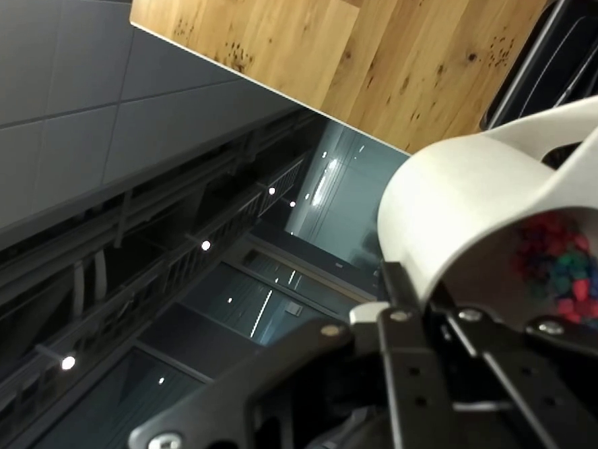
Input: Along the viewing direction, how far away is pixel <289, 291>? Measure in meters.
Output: 6.137 m from the camera.
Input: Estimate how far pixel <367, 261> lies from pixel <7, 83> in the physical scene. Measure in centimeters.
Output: Looks like 491.5 cm.
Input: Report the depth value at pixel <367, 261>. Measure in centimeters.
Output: Maybe 643.6 cm.
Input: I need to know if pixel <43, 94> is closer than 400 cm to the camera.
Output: yes
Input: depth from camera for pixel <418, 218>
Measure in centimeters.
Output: The depth is 16.4 cm.
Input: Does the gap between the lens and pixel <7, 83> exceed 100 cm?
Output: yes
